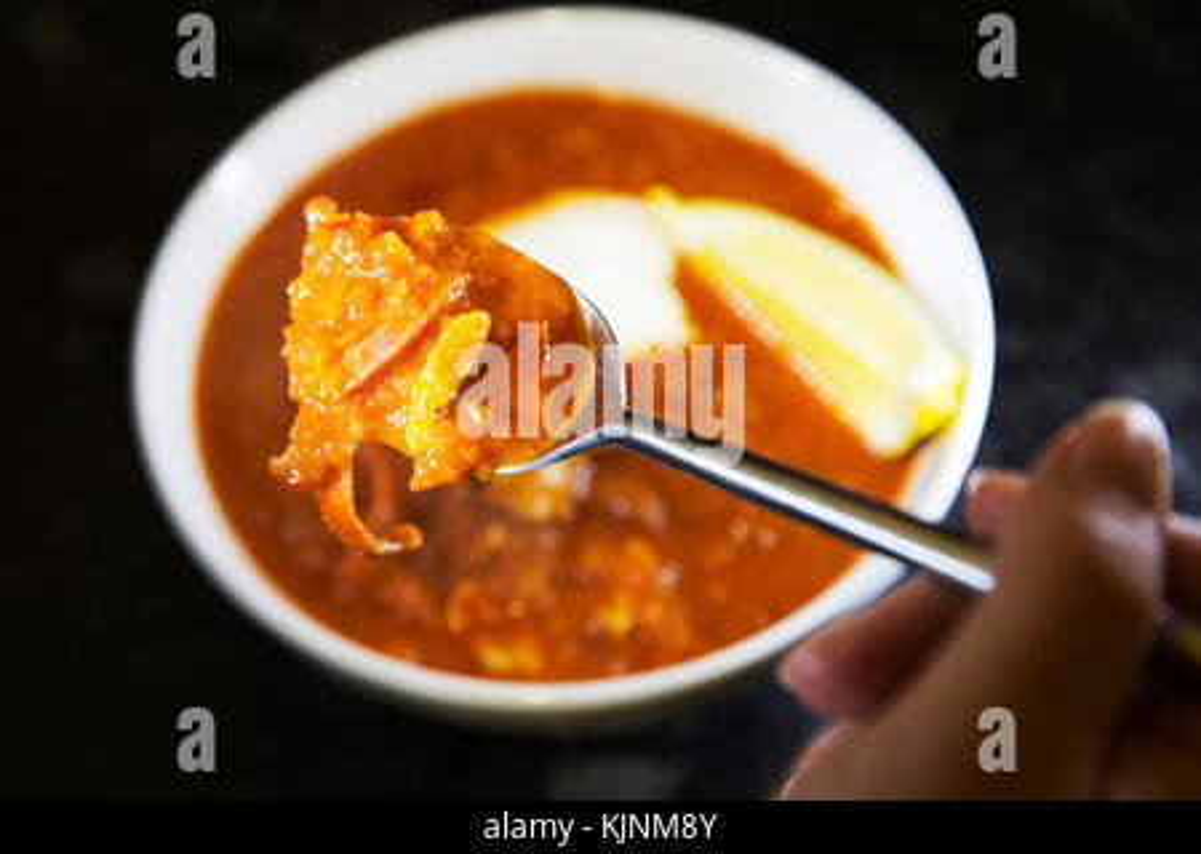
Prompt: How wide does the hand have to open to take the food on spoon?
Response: 4.4 cm

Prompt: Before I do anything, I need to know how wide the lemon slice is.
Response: 2.4 cm

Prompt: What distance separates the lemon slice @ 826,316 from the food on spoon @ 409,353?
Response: 10.6 cm

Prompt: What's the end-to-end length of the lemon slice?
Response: 6.8 cm

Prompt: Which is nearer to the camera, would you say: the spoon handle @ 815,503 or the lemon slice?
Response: the spoon handle

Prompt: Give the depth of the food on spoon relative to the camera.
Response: 31.6 cm

